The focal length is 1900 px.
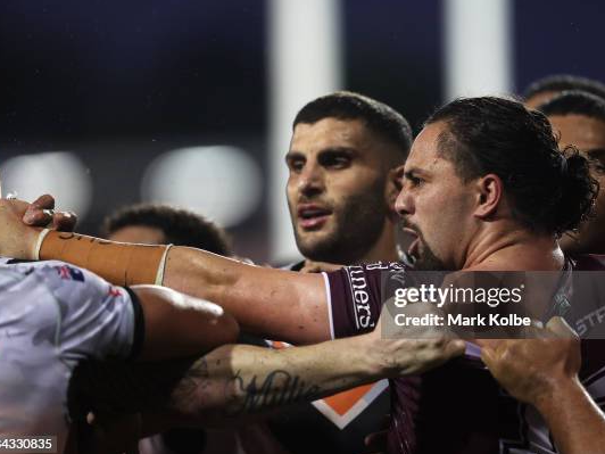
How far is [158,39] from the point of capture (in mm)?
18200

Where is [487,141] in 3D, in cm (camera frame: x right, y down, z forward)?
(46, -21, 468)

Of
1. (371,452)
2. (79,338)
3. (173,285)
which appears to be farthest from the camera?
(371,452)

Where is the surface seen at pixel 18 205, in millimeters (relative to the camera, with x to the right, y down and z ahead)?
(-732, -56, 4901)

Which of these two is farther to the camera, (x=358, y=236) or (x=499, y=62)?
(x=499, y=62)

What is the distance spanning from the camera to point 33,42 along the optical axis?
51.9 feet

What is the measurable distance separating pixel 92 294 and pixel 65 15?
12.5 meters

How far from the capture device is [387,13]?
16.8 m

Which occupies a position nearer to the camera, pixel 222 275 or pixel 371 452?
pixel 222 275

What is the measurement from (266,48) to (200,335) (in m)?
13.2

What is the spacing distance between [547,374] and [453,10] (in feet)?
39.6

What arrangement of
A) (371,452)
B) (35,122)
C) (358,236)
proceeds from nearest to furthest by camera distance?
(371,452) < (358,236) < (35,122)

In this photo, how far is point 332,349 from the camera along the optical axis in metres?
4.13

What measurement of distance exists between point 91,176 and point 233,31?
2299 millimetres

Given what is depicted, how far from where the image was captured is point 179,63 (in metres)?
18.4

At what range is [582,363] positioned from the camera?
4.37 metres

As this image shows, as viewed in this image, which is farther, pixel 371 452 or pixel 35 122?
pixel 35 122

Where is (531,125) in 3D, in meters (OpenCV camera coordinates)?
(0.57, -0.25, 4.75)

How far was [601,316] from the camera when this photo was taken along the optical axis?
4.52 m

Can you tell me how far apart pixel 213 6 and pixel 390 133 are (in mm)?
10829

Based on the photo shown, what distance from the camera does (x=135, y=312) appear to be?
3.83 metres

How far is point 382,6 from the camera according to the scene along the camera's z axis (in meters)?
16.7

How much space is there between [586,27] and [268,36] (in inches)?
126
